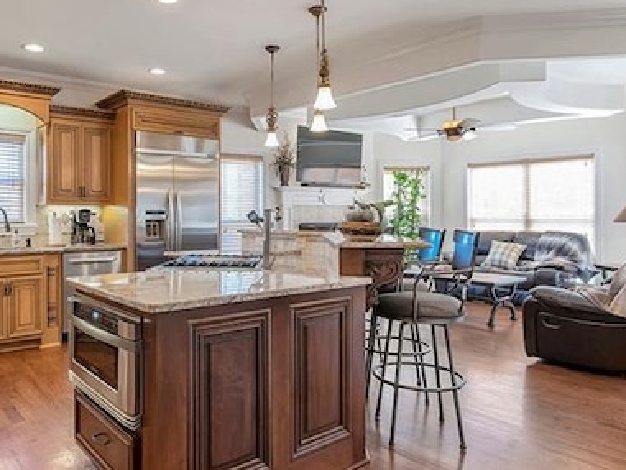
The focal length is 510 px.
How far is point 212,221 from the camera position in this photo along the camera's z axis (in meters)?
5.53

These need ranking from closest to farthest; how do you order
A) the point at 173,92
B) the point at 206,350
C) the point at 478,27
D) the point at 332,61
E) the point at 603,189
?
the point at 206,350 → the point at 478,27 → the point at 332,61 → the point at 173,92 → the point at 603,189

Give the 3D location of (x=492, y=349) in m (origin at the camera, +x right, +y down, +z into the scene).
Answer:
(1.58, 1.03, 5.02)

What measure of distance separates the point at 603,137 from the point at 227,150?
5.00 m

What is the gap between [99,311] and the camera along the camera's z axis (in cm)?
206

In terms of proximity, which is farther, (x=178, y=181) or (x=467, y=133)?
(x=467, y=133)

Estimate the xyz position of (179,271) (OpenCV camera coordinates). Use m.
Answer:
(-0.74, 0.20, 2.73)

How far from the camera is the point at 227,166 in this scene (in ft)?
20.9

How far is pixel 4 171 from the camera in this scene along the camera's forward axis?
462cm

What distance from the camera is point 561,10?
12.6 feet

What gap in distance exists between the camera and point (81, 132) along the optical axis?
4.95 m

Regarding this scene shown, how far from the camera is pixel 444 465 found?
8.82 ft

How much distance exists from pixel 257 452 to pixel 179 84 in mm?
4555

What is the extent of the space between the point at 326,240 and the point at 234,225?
150 inches

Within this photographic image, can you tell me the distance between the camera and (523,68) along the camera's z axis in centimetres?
448

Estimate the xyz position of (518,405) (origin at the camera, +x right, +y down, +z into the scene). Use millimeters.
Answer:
(1284, 1083, 3587)

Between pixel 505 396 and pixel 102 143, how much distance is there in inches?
169

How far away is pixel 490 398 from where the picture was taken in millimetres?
3682

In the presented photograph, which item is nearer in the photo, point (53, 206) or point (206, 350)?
point (206, 350)

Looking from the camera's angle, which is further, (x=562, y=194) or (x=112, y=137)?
(x=562, y=194)

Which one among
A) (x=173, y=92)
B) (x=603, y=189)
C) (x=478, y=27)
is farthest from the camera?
(x=603, y=189)

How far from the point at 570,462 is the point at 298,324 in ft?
5.22

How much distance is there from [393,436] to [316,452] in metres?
0.69
